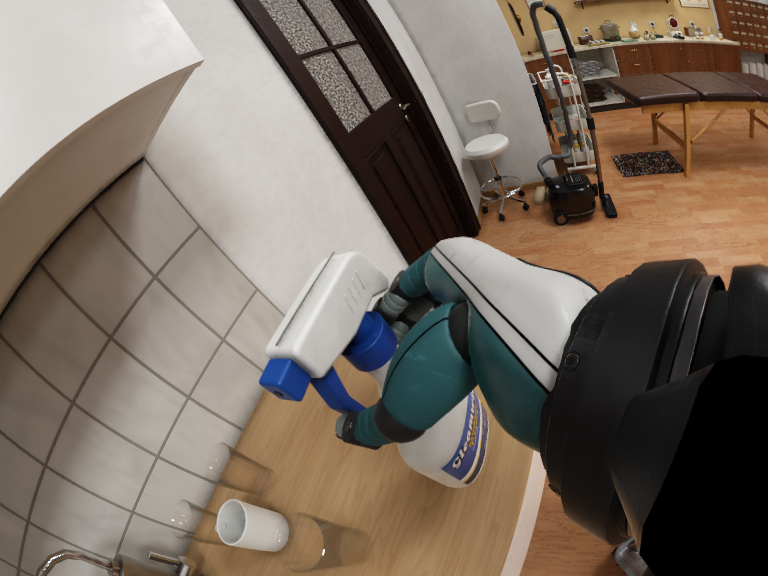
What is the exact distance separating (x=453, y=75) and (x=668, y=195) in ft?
5.864

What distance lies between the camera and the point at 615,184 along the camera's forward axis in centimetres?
173.0

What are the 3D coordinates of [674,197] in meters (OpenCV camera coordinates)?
(2.036, -0.634, 1.334)

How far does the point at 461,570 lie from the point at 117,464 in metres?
0.602

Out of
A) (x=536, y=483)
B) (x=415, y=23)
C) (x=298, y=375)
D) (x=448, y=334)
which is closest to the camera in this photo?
(x=448, y=334)

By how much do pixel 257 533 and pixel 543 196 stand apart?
244.8 centimetres

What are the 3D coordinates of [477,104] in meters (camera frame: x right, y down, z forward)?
(0.667, -1.309, 1.799)

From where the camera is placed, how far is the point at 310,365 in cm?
12.3

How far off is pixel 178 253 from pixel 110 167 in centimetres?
23.1

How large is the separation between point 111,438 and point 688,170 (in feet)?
10.406

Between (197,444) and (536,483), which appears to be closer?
(197,444)

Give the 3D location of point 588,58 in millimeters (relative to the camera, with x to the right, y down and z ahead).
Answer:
(2631, -2952, 2417)

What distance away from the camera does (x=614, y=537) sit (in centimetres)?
3.1

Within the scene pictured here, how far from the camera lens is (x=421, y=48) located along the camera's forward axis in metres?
1.656

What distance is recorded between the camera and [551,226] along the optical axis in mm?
1814

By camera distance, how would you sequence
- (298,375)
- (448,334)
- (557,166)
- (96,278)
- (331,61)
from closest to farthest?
(448,334) < (298,375) < (96,278) < (331,61) < (557,166)

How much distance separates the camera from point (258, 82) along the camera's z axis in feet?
2.214

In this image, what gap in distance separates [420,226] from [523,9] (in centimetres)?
357.6

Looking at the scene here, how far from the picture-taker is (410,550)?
28.1cm

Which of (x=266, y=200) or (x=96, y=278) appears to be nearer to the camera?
(x=96, y=278)

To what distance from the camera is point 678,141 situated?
50.96 inches

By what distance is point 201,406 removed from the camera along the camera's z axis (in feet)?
1.697

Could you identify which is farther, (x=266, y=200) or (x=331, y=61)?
(x=331, y=61)
